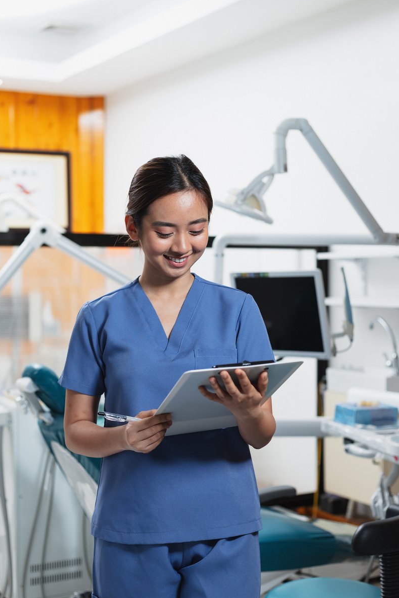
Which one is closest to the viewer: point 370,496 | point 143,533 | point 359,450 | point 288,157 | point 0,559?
point 143,533

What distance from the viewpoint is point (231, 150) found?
14.7 ft

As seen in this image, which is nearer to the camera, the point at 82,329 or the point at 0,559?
the point at 82,329

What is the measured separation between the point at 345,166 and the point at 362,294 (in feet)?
1.95

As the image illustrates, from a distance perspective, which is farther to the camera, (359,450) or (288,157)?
(288,157)

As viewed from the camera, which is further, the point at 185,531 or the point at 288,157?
the point at 288,157

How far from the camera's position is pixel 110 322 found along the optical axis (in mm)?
1203

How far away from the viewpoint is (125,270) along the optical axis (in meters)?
3.20

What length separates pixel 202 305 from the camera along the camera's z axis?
123 cm

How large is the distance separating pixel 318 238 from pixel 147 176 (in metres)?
1.57

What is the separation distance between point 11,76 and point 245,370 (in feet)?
15.6

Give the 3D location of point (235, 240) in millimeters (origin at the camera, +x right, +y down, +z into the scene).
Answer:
(126, -204, 2776)

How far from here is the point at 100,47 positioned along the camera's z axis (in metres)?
4.95

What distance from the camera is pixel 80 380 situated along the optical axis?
1.21 metres

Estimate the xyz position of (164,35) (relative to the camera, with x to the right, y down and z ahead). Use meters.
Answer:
(-0.19, -1.43, 4.36)

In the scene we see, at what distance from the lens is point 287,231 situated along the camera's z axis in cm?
403

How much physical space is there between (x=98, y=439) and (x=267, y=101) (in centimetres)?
332

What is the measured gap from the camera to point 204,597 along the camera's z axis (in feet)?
3.66

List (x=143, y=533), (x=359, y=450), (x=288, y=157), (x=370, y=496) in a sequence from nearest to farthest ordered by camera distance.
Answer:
(x=143, y=533) < (x=359, y=450) < (x=370, y=496) < (x=288, y=157)

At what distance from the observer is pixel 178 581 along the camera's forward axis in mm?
1142

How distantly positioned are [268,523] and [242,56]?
9.40 ft

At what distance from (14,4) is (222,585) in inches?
171

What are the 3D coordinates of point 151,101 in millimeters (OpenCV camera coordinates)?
(-318, -1313, 5312)
